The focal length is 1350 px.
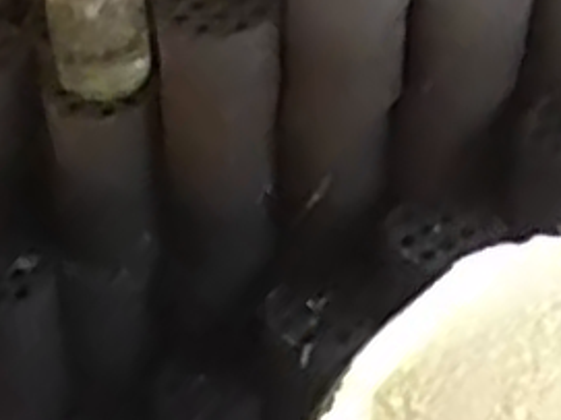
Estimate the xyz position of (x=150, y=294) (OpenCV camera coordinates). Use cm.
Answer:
(-12.1, 7.8, 124.7)

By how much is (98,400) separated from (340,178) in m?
0.318

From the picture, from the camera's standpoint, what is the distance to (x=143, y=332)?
4.132ft

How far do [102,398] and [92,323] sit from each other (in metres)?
0.075

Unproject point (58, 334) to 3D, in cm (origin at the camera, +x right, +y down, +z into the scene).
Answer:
(-21.0, 11.7, 126.9)

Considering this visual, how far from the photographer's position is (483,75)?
1.138 metres

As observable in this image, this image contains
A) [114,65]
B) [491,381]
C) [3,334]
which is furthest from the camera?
[3,334]

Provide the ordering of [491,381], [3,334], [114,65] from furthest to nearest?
1. [3,334]
2. [114,65]
3. [491,381]

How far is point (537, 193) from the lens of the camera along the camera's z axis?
1138mm

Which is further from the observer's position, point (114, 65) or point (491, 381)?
point (114, 65)

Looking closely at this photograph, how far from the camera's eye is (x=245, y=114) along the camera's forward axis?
116.0 cm

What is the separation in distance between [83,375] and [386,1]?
1.502ft

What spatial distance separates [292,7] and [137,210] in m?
0.244

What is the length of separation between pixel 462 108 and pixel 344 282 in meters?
0.191

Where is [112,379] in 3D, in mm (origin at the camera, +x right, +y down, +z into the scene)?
(-159, 161, 1270)

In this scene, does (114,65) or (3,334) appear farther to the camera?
(3,334)

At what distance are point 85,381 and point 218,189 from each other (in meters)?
0.237

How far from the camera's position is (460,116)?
3.805ft

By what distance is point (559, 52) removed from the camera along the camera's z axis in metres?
1.133

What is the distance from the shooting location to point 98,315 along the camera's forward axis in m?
1.258

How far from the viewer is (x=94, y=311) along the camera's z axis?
1.257 metres

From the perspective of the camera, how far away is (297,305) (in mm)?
1234

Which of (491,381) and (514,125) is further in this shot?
(514,125)
